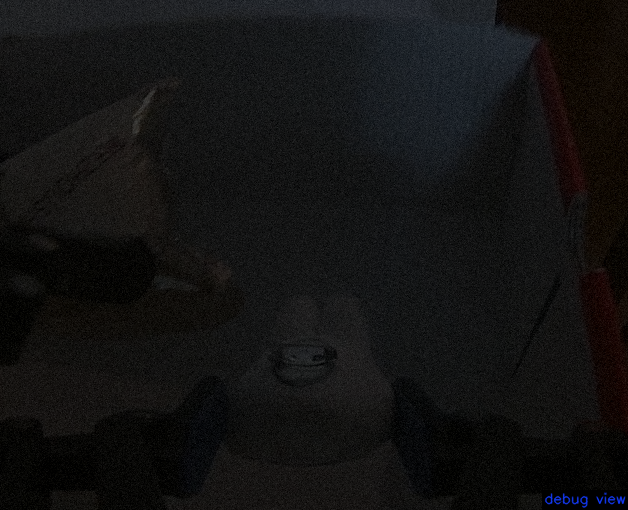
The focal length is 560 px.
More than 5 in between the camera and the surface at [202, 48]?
Yes
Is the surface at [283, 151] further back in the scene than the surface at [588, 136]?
No
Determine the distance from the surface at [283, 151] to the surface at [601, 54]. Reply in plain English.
It's about 75.7 in.
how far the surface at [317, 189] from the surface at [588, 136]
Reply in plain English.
Approximately 57.3 in.
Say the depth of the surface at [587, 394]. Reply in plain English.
Somewhere near 5.2 in.
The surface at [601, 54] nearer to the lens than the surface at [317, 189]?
No
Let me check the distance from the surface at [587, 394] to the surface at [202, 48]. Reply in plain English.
Best guess: 8.2 in.
